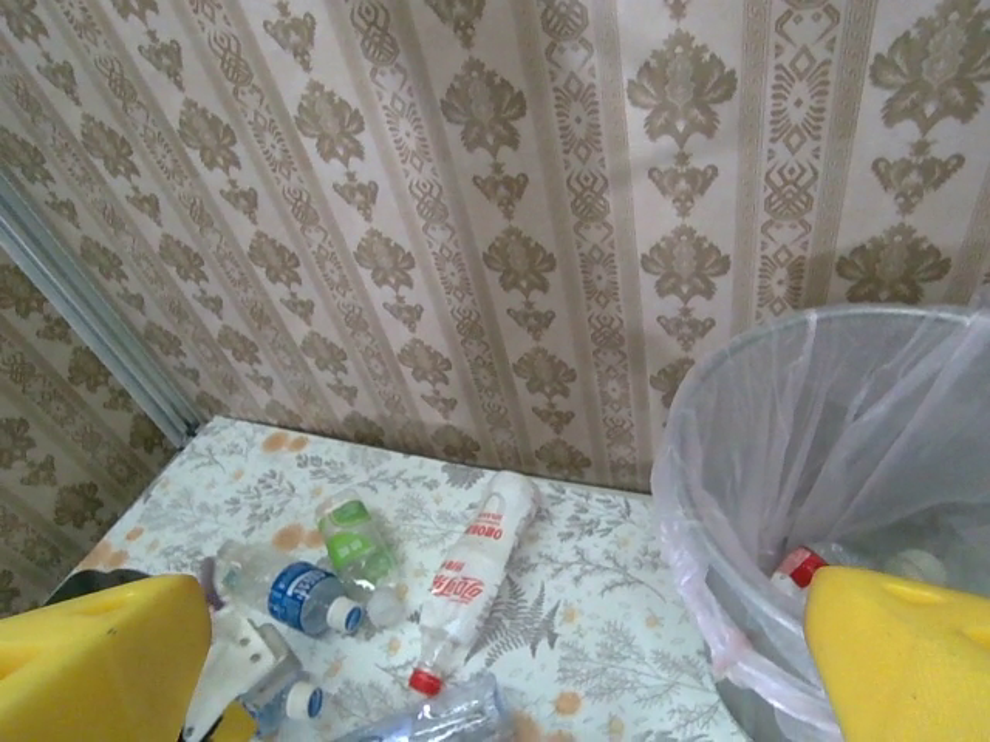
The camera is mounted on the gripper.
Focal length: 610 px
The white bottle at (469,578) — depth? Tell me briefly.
In this image, the depth of the white bottle at (469,578) is roughly 59.2 cm.

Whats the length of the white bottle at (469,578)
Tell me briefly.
The maximum extent of the white bottle at (469,578) is roughly 23.1 cm.

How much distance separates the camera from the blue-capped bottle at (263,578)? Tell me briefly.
Measured from the camera, the blue-capped bottle at (263,578) is 65.0 cm away.

